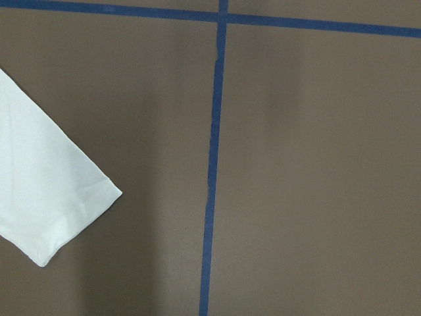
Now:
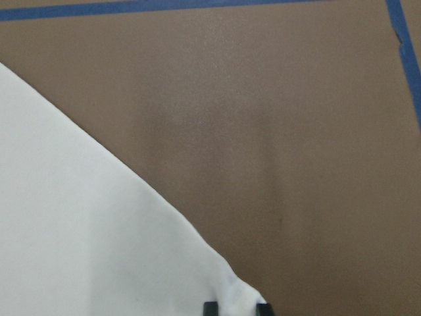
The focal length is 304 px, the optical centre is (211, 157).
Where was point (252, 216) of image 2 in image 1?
[115, 148]
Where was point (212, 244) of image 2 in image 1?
[94, 160]
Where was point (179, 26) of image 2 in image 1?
[84, 25]
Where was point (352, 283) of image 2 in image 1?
[159, 184]
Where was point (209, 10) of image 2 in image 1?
[104, 16]
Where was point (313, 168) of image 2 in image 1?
[151, 127]
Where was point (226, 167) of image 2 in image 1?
[105, 121]
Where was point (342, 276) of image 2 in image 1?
[155, 181]
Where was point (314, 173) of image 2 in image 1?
[151, 130]
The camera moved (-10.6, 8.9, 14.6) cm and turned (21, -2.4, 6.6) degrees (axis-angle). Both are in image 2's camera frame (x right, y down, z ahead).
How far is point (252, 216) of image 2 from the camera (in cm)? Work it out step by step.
Same point in image 1: (115, 148)
Lens distortion: small
Without the rotation = (115, 148) rotated by (-21, 2.4, -6.6) degrees = (129, 274)
Disparity in x = 129 - 252 = -123 px
Pixels from centre = 129 - 211 = -82 px
Depth = (focal length · move right - pixels from centre · move ahead) / disparity = (304 · (-10.6) - (-82) · 14.6) / (-123) = (-3222.4 - (-1197.2)) / (-123) = -2025.2 / (-123) = 16.5 cm
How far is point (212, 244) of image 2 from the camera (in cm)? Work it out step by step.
Same point in image 1: (94, 160)
Lens distortion: small
Without the rotation = (94, 160) rotated by (-21, 2.4, -6.6) degrees = (107, 290)
Disparity in x = 107 - 212 = -105 px
Pixels from centre = 107 - 211 = -104 px
Depth = (focal length · move right - pixels from centre · move ahead) / disparity = (304 · (-10.6) - (-104) · 14.6) / (-105) = (-3222.4 - (-1518.4)) / (-105) = -1704 / (-105) = 16.2 cm
